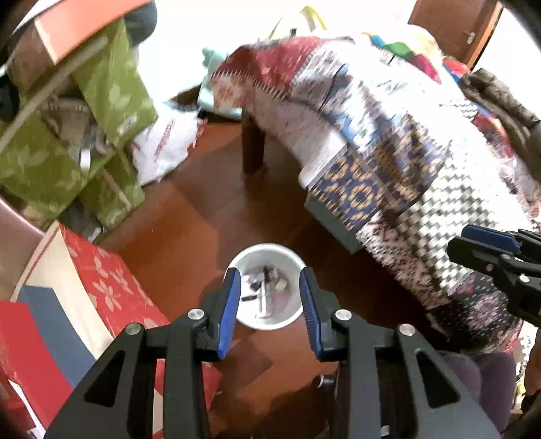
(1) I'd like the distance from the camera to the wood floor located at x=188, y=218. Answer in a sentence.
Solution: From the viewpoint of this photo, the wood floor located at x=188, y=218 is 689 millimetres away.
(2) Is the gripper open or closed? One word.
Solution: Open
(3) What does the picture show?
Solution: A robot gripper with two blue fingers is above a brown floor, where a round white container with small items inside sits among piles of patterned fabric.
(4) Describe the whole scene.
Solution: A round white container holding a few small items sits on a dark reddish-brown floor. Colourful patterned fabrics are heaped on the right, while red and green patterned surfaces and a white bag are on the left. Two blue gripper fingers reach in from the bottom, and part of a black robotic device shows at the right edge.
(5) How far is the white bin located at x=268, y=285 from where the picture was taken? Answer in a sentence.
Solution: Seen from the camera, the white bin located at x=268, y=285 lies at a depth of 594 millimetres.
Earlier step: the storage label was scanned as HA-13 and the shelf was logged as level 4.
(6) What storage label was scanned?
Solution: The scanned storage label was HA-13.
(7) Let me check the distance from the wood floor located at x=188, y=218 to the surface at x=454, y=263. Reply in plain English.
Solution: Straight-line distance, the wood floor located at x=188, y=218 to the surface at x=454, y=263: 746 millimetres.
